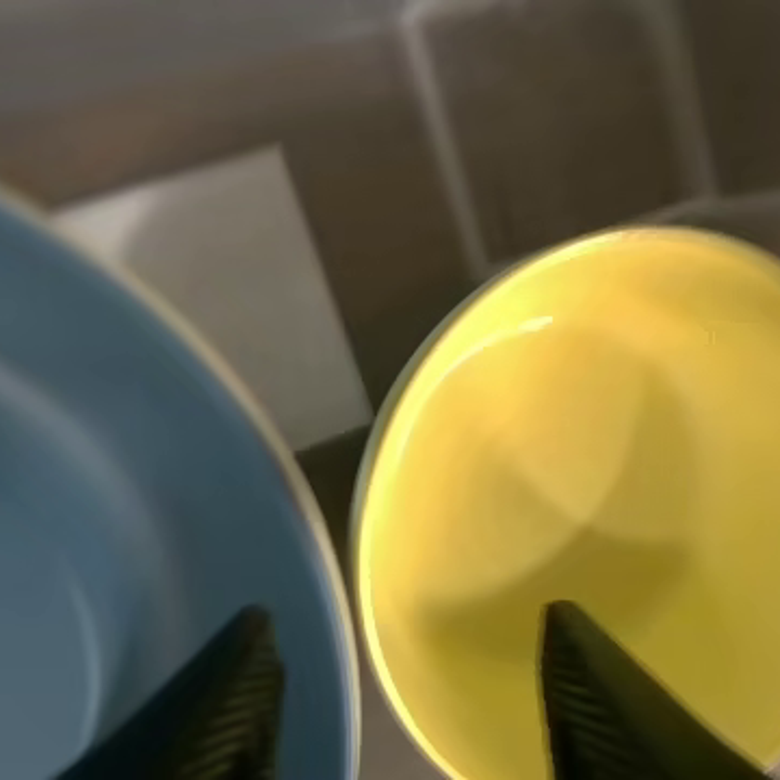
fingertips to the blue bowl @ x=16, y=501: 0.094 metres
